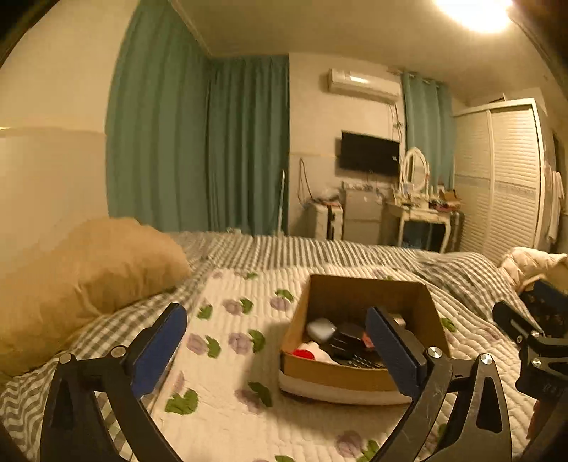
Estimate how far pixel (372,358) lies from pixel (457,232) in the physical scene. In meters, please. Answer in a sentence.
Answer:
Taking depth into account, pixel (457,232) and pixel (372,358) are 2.61 m apart.
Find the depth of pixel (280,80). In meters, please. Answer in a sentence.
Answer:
Looking through the camera, pixel (280,80) is about 2.05 m away.
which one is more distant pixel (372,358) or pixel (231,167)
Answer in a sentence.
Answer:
Between pixel (372,358) and pixel (231,167), the one lying at greater depth is pixel (231,167).
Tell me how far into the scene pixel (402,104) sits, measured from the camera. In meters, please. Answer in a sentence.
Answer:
The camera's distance to pixel (402,104) comes out to 1.99 m.
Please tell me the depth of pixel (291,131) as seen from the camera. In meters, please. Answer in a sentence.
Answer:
The z-distance from the camera to pixel (291,131) is 2.21 m.
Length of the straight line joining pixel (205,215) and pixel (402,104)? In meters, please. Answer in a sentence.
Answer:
The estimated distance from pixel (402,104) to pixel (205,215) is 2.82 m.
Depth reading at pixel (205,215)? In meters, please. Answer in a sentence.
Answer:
The depth at pixel (205,215) is 2.42 m.
